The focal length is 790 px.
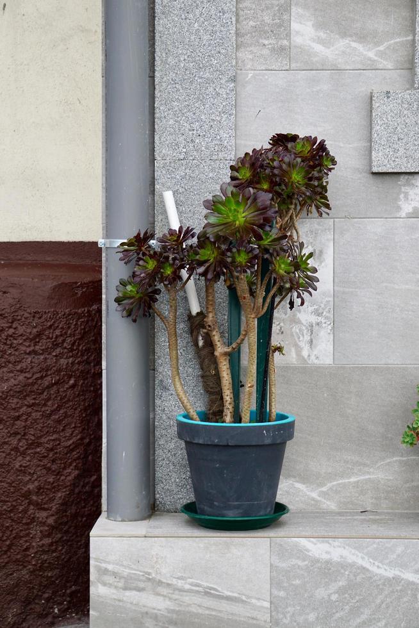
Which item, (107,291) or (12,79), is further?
(12,79)

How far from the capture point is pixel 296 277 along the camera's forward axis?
340cm

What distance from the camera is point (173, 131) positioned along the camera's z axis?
12.2ft

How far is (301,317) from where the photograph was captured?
3.81 metres

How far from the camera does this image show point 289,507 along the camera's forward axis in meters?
3.81

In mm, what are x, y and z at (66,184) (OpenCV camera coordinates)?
(-793, -715, 4352)

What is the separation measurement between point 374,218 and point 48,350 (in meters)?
1.71

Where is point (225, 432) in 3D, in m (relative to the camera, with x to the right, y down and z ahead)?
(0.07, 0.50, 3.30)

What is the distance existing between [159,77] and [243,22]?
0.49m

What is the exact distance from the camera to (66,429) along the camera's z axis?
12.8 ft

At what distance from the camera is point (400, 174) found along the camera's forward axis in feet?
12.4

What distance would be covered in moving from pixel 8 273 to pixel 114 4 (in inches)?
54.4

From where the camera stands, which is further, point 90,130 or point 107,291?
point 90,130

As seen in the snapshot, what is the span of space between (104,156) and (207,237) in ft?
2.71

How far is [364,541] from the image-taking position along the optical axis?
339 cm

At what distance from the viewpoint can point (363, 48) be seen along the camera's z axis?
12.4 ft

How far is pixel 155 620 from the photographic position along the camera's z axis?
3.38 m

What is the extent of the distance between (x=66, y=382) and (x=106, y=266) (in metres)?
0.64

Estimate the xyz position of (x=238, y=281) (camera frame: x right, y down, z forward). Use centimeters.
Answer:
(12, -14, 337)

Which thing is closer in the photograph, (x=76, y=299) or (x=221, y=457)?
(x=221, y=457)

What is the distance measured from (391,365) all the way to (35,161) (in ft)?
7.22
